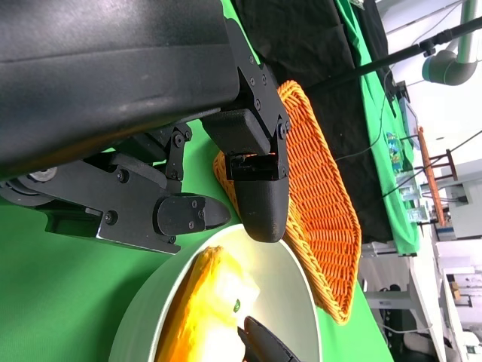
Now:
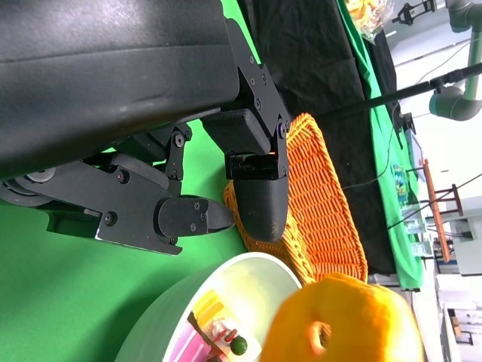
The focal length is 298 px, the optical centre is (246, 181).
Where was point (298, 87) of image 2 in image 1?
[287, 58]
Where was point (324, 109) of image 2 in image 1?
[314, 80]
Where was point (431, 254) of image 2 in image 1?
[427, 219]
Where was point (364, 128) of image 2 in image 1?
[356, 97]
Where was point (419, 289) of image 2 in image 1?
[415, 254]
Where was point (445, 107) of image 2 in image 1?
[438, 72]
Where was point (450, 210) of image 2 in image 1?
[445, 176]
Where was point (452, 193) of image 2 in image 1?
[446, 158]
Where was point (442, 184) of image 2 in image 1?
[437, 151]
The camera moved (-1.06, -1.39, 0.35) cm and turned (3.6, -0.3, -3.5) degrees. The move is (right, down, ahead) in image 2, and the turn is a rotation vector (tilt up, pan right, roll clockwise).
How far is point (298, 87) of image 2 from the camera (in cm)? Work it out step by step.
Same point in image 1: (287, 58)
Lens distortion: small
With the camera's turn undone = (287, 58) rotated by (-3.6, 0.3, 3.5) degrees = (294, 82)
Parallax in y = 82 − 87 = -5 px, too small to triangulate
Depth by eye ≈ 81.6 cm
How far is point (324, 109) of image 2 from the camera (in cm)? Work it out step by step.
Same point in image 1: (314, 80)
Lens distortion: small
With the camera's turn undone = (314, 80) rotated by (-3.6, 0.3, 3.5) degrees = (320, 105)
Parallax in x = 320 − 324 = -4 px, too small to triangulate
Depth by eye ≈ 82.0 cm
